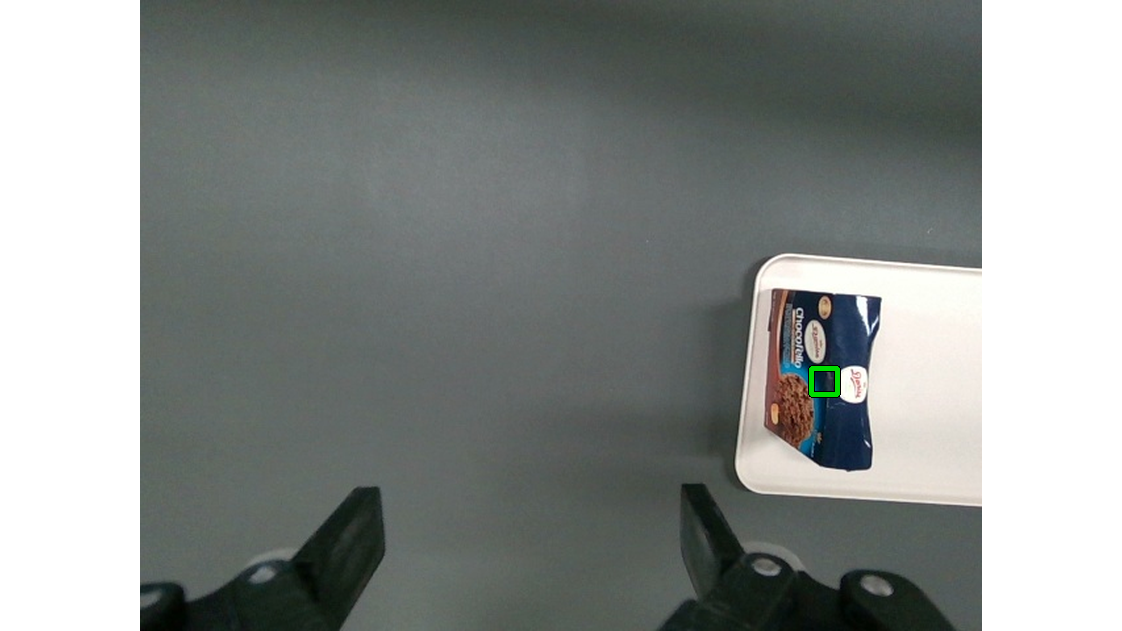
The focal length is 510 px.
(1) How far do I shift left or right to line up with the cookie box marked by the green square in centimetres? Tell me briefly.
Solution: That's 22.6 centimetres right.
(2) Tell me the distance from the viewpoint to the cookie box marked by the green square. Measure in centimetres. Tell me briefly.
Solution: Close to 41.5 centimetres.
